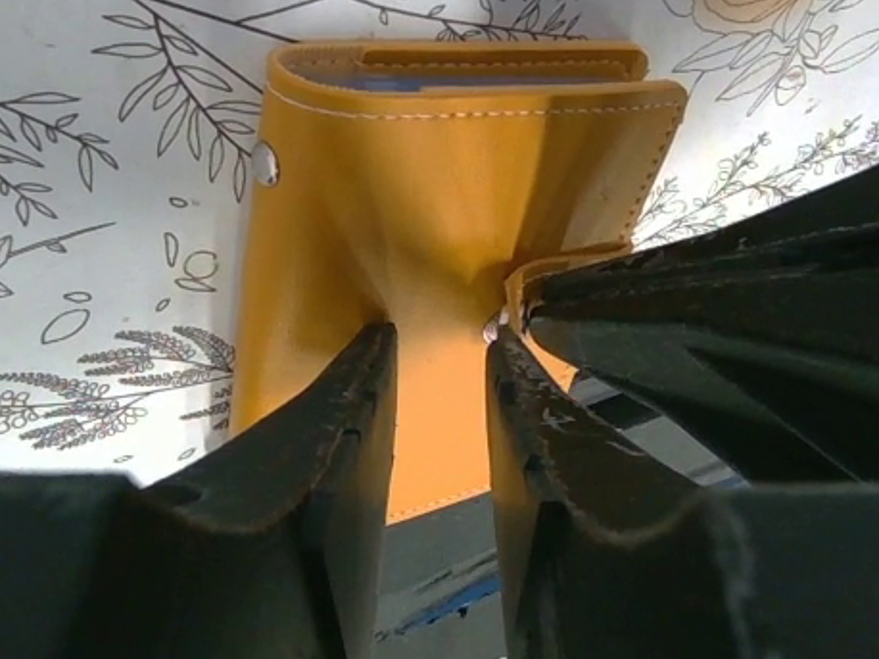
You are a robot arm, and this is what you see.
**How far are the pincers' tips from the card holder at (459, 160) (cm)?**
3.7 centimetres

